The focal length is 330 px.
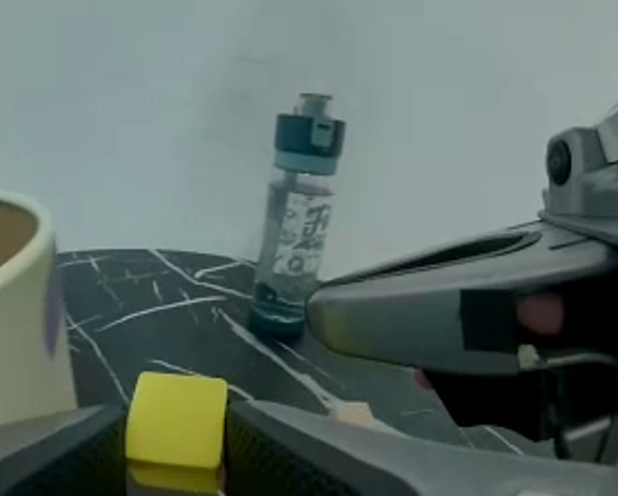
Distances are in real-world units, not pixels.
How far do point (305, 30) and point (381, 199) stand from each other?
1.065ft

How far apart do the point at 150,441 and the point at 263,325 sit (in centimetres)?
28.8

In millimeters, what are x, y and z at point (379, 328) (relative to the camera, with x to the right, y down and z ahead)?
(23, 25, 112)

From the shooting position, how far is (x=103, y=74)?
1.700ft

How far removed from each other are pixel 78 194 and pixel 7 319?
0.666 meters

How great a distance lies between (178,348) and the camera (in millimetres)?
326

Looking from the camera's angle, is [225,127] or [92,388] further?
[225,127]

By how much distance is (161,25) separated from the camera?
50.7cm

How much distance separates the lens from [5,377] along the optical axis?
0.220 ft

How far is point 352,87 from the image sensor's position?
0.575m

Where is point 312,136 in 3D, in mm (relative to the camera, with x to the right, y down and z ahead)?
(6, -103, 313)

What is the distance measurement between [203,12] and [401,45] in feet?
1.159

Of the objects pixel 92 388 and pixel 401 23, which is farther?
pixel 401 23

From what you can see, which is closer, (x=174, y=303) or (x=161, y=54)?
(x=174, y=303)

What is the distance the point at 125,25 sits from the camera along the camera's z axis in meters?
0.495

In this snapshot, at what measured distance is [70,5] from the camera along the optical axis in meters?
0.460

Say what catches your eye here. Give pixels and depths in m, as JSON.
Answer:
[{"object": "yellow block", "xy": [176, 421], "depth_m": 0.107}]

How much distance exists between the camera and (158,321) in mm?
358
